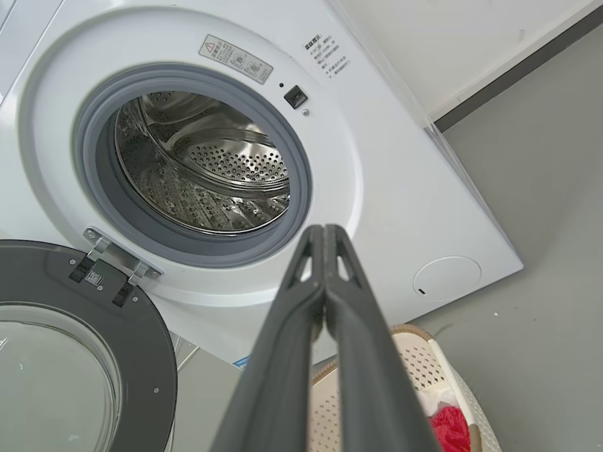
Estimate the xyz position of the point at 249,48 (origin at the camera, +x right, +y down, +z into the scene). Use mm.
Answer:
(-61, -207, 413)

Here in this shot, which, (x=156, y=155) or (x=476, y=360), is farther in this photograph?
(x=156, y=155)

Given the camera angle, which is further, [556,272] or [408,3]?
[408,3]

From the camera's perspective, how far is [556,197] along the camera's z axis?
653 millimetres

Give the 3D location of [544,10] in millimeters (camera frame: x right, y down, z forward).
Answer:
(605, -539, 831)

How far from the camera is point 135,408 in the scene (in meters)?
0.581

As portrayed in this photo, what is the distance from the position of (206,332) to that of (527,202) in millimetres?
700

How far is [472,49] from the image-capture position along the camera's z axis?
90.1 centimetres

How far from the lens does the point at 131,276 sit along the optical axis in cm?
62.9

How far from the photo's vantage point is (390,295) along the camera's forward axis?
0.642 meters

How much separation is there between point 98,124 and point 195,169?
47.9cm

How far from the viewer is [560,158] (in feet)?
2.294

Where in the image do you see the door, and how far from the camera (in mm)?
(3, 362), 493 mm

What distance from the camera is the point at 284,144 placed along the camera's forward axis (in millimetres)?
488

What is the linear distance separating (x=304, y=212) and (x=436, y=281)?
10.41 inches

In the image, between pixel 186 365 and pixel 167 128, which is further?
pixel 186 365

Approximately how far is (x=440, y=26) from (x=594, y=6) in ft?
1.238

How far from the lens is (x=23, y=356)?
1.658 ft
